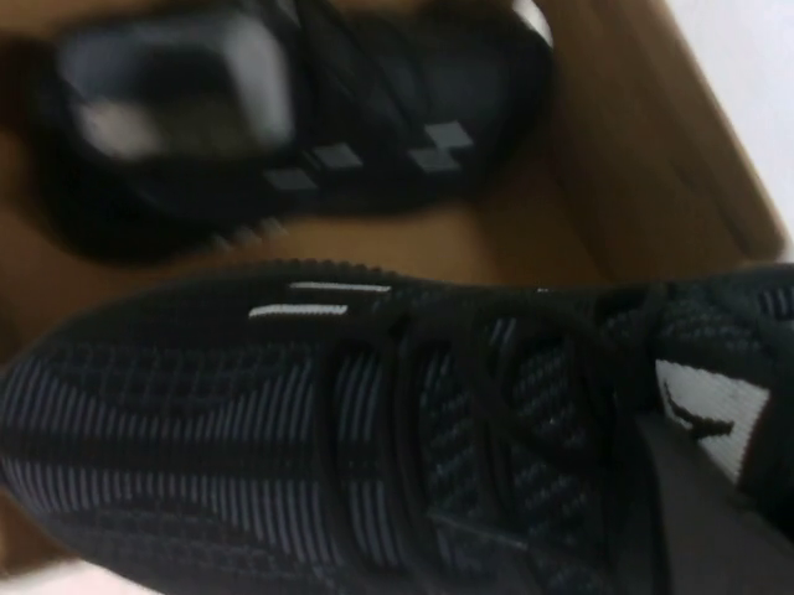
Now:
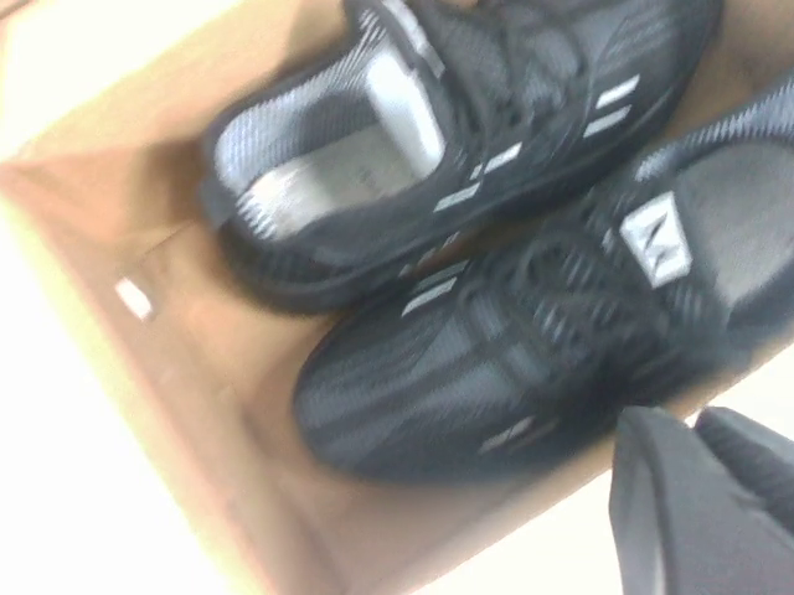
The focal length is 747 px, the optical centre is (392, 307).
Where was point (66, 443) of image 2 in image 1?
out of view
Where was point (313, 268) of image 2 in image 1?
[129, 206]
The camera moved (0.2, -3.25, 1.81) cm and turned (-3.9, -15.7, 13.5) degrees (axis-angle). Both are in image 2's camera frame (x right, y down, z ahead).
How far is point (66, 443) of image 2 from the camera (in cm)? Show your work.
Same point in image 1: out of view, so can't triangulate
Depth by eye ≈ 39.5 cm
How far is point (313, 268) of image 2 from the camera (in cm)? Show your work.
Same point in image 1: (129, 206)
Lens distortion: small
Without the rotation = (129, 206) rotated by (3.9, 15.7, -13.5) degrees = (320, 199)
Shift in y = 199 - 268 = -69 px
Pixels from centre = 199 - 307 = -108 px
Depth = (focal length * move down - pixels from centre * move ahead) / shift = (747 * (-3.25) - (-108) * 1.81) / (-69) = (-2427.75 - (-195.48)) / (-69) = -2232.27 / (-69) = 32.4 cm
